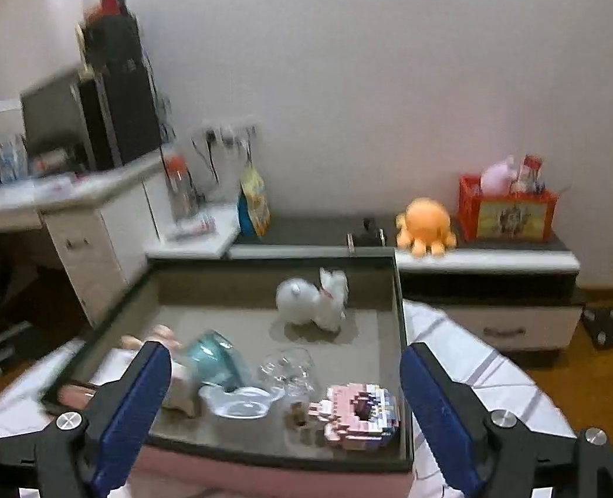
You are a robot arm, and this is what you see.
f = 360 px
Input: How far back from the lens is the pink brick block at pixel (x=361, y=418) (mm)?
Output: 228 mm.
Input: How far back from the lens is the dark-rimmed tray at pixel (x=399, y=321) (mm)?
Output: 285 mm.
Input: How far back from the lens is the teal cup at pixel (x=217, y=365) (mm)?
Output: 261 mm.
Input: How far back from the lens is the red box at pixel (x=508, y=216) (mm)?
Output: 1041 mm.
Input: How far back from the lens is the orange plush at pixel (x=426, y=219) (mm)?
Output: 1033 mm.
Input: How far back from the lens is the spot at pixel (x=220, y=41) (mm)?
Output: 1158 mm.
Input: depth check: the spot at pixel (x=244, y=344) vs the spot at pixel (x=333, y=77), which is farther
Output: The spot at pixel (x=333, y=77).
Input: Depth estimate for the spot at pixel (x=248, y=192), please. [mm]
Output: 1233 mm.
